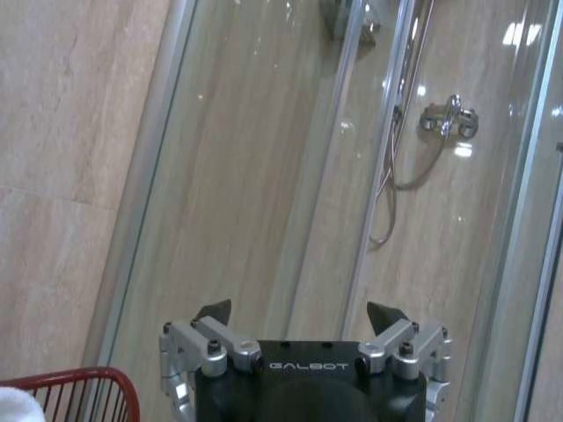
additional distance the spot at pixel (x=537, y=163) beyond the spot at pixel (x=184, y=33) (millimetres) = 401
the spot at pixel (x=120, y=108) observed depth (millimetres) = 539
Euclidean distance the spot at pixel (x=184, y=33) to the spot at pixel (x=460, y=77) (millimetres) = 1087
depth at the spot at pixel (x=68, y=97) (millimetres) = 462
nearer item, the spot at pixel (x=63, y=125) vs the spot at pixel (x=460, y=77) = spot at pixel (x=63, y=125)
viewer distance to the spot at pixel (x=516, y=196) (millimetres) = 1030
